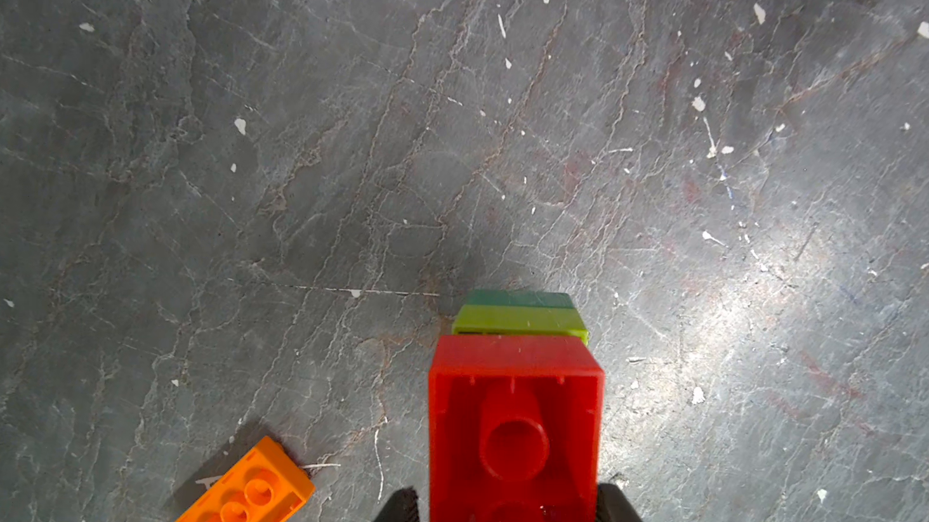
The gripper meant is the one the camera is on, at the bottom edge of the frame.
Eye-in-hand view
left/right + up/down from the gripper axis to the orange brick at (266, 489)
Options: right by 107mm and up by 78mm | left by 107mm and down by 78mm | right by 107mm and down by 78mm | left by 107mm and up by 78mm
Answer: left by 107mm and down by 78mm
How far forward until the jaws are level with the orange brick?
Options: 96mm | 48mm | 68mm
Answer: 68mm
